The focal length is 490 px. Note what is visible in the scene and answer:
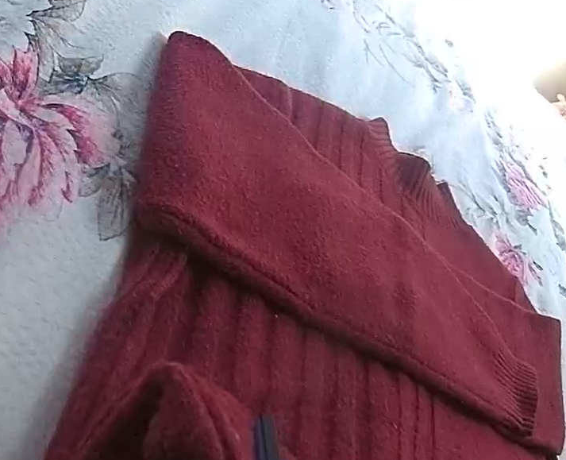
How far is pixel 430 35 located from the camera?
0.859 meters

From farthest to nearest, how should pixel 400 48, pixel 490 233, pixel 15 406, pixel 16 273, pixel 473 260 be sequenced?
pixel 400 48, pixel 490 233, pixel 473 260, pixel 16 273, pixel 15 406

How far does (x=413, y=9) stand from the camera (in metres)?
0.874

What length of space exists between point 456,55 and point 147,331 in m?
0.917

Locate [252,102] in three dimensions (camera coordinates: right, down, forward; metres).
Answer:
(-0.020, -0.090, 0.335)

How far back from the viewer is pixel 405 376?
292 mm

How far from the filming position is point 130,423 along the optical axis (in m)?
0.100

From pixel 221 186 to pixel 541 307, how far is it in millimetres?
495

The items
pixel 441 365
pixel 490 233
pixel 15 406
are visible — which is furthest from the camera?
pixel 490 233

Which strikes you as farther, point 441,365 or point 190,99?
point 441,365

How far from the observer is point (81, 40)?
274 millimetres

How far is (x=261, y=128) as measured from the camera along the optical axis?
1.068 feet

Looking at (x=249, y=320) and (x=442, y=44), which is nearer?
(x=249, y=320)

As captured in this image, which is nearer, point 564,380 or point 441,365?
point 441,365

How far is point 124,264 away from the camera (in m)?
0.216

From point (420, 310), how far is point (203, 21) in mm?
291

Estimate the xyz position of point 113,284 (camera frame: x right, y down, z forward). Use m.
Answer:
(-0.075, 0.023, 0.206)

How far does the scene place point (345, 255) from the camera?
302mm

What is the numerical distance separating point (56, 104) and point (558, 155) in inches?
47.76

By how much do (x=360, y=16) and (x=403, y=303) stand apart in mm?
508

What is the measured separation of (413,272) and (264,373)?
6.55 inches

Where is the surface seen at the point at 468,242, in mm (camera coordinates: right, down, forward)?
(197, 8, 492)

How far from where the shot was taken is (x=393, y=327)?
11.64 inches
